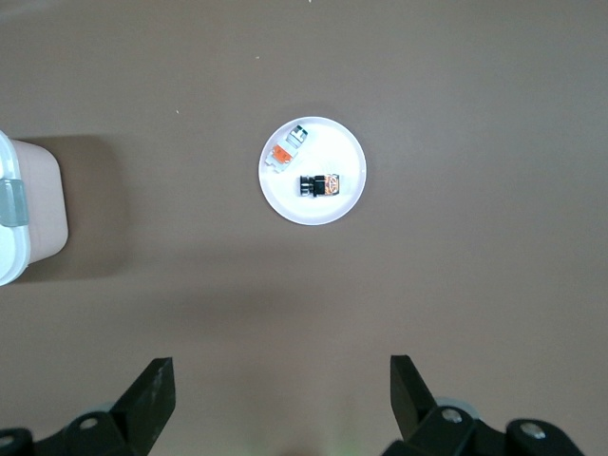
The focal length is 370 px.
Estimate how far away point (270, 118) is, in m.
0.64
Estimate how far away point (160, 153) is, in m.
0.65
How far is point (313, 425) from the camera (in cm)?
70.1
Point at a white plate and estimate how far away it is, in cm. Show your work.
Location: (313, 212)
Edge pixels: (258, 171), (366, 171)
Size in pixels = 366 − 258 = 108 px
Real size ≈ 18.5 cm
Distance from the camera = focal length × real size / size in pixels = 370 × 18.5 / 108 = 63.4 cm
